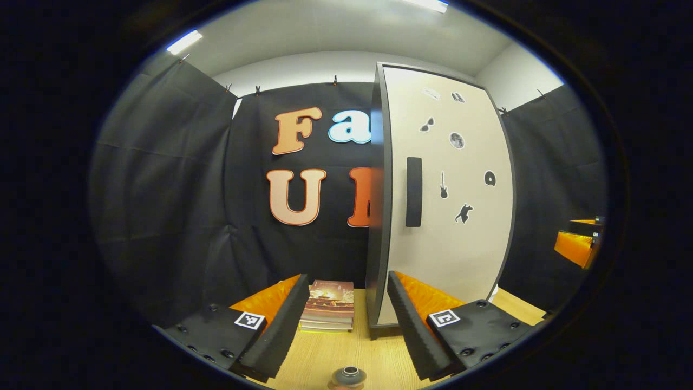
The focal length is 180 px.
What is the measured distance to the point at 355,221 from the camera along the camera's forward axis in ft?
2.57

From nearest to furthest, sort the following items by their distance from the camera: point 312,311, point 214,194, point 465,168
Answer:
point 465,168 → point 312,311 → point 214,194

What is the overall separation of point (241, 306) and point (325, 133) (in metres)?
0.88

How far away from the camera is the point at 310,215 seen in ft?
2.67

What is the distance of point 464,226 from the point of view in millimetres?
325

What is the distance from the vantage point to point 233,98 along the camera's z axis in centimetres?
80.2

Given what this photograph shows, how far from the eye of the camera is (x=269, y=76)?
2.791 feet

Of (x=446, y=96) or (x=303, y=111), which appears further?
(x=303, y=111)

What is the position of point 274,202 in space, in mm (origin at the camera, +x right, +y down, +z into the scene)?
(-379, 23, 823)

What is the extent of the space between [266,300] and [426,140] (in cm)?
39.8

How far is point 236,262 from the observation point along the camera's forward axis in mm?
783

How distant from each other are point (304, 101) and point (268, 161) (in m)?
0.45

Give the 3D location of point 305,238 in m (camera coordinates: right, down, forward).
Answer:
(-0.214, 0.217, 0.808)

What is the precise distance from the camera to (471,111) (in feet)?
1.07

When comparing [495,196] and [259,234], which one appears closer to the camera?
[495,196]

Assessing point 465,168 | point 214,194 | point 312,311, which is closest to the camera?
point 465,168

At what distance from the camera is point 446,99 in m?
0.33

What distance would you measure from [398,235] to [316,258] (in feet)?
1.94

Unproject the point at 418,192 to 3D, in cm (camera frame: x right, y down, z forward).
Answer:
(12.3, -1.3, 30.0)

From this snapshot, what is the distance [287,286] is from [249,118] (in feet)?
3.66

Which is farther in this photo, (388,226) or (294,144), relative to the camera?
(294,144)

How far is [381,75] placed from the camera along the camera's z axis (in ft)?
1.14

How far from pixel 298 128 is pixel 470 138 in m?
0.80
